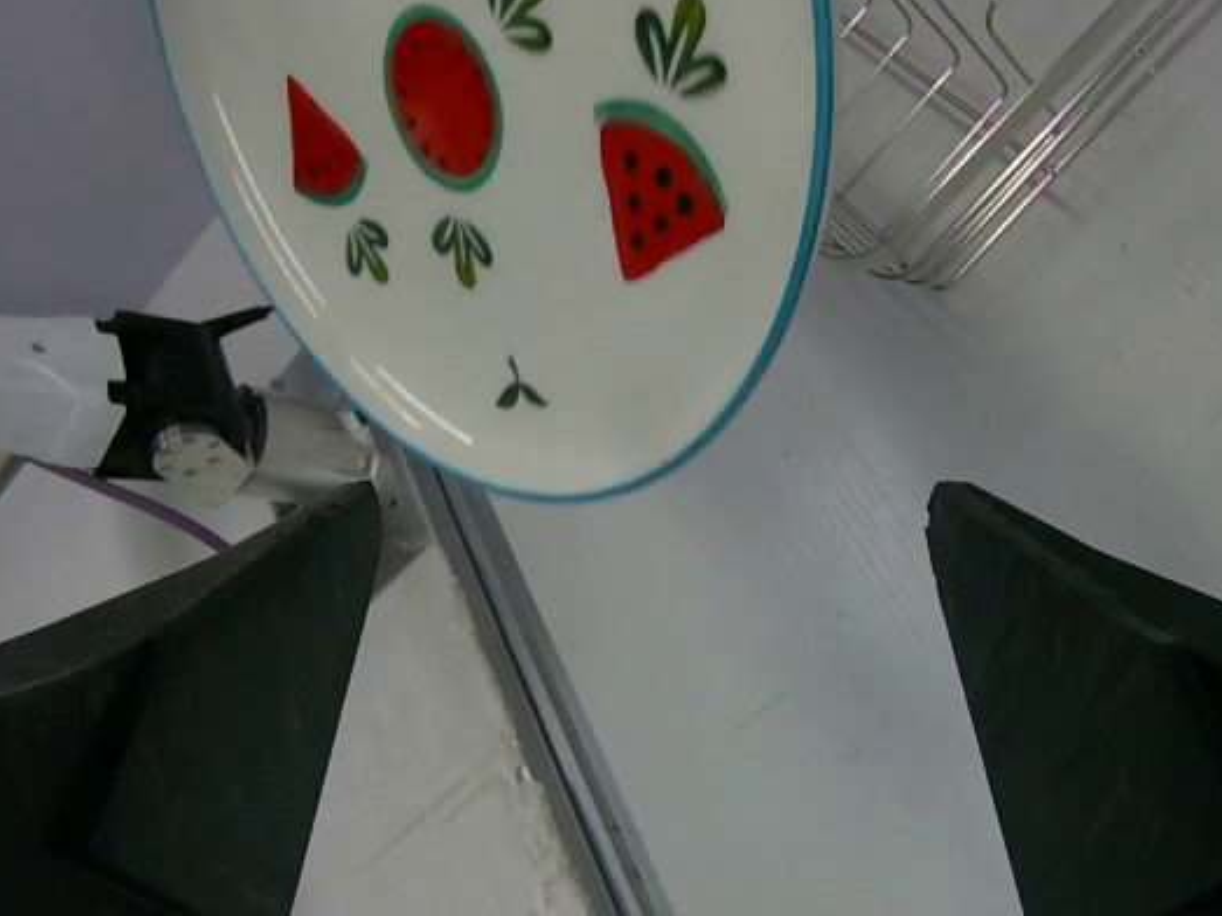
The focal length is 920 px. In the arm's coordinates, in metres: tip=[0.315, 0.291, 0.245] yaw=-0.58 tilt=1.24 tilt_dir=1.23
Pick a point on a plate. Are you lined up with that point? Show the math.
Plate: pixel (505, 115)
Going straight down, the gripper lands at: (1032, 595)
Offset right in the picture ≈ -0.040 m
Offset up in the picture ≈ 0.090 m
Picture right, in the arm's axes = (cos(yaw), sin(yaw)) = (cos(-0.58), sin(-0.58)) = (0.836, -0.548)
Picture up, in the arm's axes = (-sin(yaw), cos(yaw)) = (0.548, 0.836)
Move = offset right * picture right + offset up * picture up = -0.040 * (0.836, -0.548) + 0.090 * (0.548, 0.836) = (0.016, 0.097) m
Goal = tip + move = (0.315, 0.291) + (0.016, 0.097) = (0.331, 0.388) m
Distance to move = sqrt(0.016^2 + 0.097^2) = 0.098 m
Lined up (within 0.02 m)? 0.098 >= 0.02, so no
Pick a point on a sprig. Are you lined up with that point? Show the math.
Sprig: pixel (674, 57)
Going straight down, the gripper lands at: (1032, 595)
Offset right in the picture ≈ 0.008 m (measured in the arm's xy plane; from this camera angle, the point appears left of the landing spot)
Offset up in the picture ≈ 0.081 m
Picture right, in the arm's axes = (cos(yaw), sin(yaw)) = (cos(-0.58), sin(-0.58)) = (0.836, -0.548)
Picture up, in the arm's axes = (-sin(yaw), cos(yaw)) = (0.548, 0.836)
Move = offset right * picture right + offset up * picture up = 0.008 * (0.836, -0.548) + 0.081 * (0.548, 0.836) = (0.051, 0.063) m
Goal = tip + move = (0.315, 0.291) + (0.051, 0.063) = (0.366, 0.354) m
Distance to move = sqrt(0.051^2 + 0.063^2) = 0.081 m
Lined up (within 0.02 m)? 0.081 >= 0.02, so no
